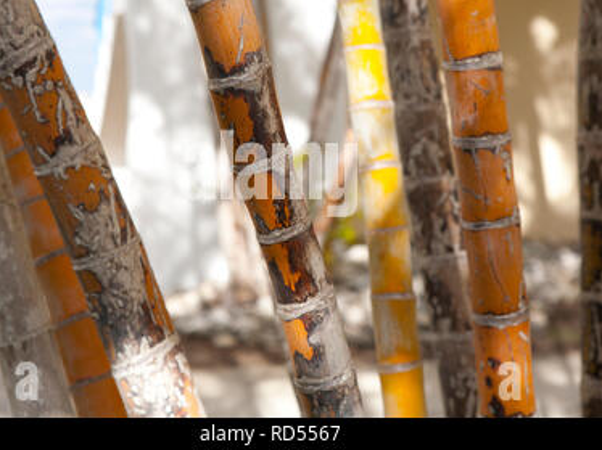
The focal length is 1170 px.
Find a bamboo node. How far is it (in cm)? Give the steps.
Position in the image: (145, 357)
Edges: (113, 375), (179, 339)
Size in the image = √((179 − 113)² + (375 − 339)²) = 75 px
Actual size ≈ 6.5 cm
Distance from the camera = focal length × actual size ÷ size in the image = 1170 × 6.5 ÷ 75 = 101.4 cm
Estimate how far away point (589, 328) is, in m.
1.391
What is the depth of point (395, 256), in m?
1.339
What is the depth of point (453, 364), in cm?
146.3
